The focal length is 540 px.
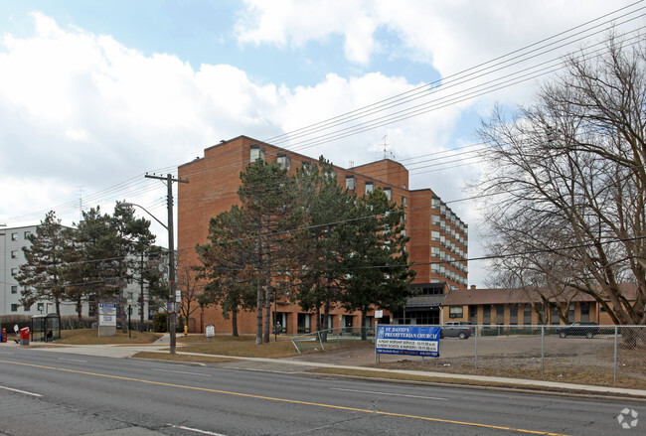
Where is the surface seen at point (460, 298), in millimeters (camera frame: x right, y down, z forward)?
(19484, 11395, 76375)

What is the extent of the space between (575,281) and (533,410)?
20.0 meters

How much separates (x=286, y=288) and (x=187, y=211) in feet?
123

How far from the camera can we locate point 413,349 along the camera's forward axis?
23.6 meters

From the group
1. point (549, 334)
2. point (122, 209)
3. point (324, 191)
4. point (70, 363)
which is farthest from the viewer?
point (122, 209)

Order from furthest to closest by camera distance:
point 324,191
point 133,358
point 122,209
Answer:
point 122,209
point 324,191
point 133,358

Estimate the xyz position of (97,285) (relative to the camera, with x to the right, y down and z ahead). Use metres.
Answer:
(-23.02, 6.91, 55.19)

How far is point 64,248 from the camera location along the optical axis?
58.3 meters

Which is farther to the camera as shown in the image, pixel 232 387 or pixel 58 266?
pixel 58 266

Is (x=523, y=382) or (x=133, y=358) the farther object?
(x=133, y=358)

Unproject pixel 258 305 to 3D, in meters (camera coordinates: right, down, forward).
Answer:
(-4.40, 6.00, 37.00)

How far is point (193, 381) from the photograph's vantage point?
17.2 meters

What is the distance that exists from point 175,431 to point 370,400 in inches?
225

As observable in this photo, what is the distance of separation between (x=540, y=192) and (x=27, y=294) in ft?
188

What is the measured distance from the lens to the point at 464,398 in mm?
14492

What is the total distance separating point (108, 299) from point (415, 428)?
6148 centimetres

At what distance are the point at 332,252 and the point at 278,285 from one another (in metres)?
4.72

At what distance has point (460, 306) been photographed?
75125 mm

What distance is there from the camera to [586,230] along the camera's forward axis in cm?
2484

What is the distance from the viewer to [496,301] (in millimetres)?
72438

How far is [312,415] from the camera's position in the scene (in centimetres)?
1068

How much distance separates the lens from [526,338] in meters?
41.1

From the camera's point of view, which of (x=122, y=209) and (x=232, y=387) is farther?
(x=122, y=209)
